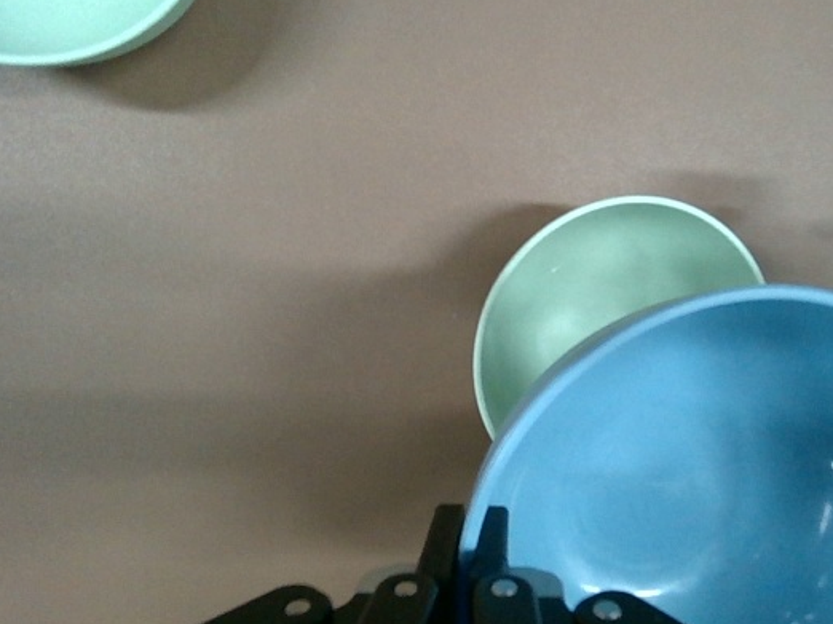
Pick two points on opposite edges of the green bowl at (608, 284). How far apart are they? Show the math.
Actual span ~ 11.5 cm
Opposite edges: (472, 359), (715, 218)
Apparent span = sqrt((715 - 472)**2 + (359 - 218)**2) = 281 px
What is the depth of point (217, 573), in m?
0.293
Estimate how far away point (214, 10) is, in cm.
24.9
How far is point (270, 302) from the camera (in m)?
0.276
